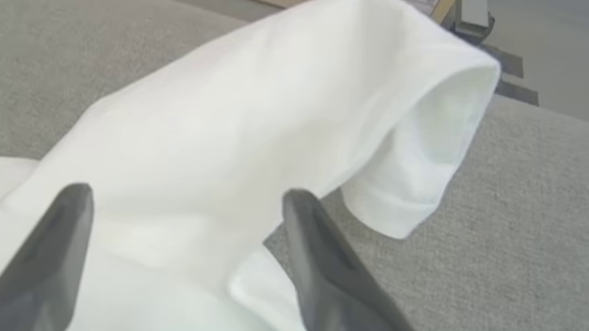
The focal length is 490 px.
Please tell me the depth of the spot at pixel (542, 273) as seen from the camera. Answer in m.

0.226 meters

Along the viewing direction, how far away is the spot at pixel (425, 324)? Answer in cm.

19.8 centimeters

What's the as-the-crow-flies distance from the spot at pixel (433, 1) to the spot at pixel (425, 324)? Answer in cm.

65.8 centimeters

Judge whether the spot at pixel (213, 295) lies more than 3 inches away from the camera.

Yes

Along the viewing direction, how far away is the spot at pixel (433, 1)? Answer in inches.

30.2 inches

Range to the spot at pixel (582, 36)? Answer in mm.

969 millimeters

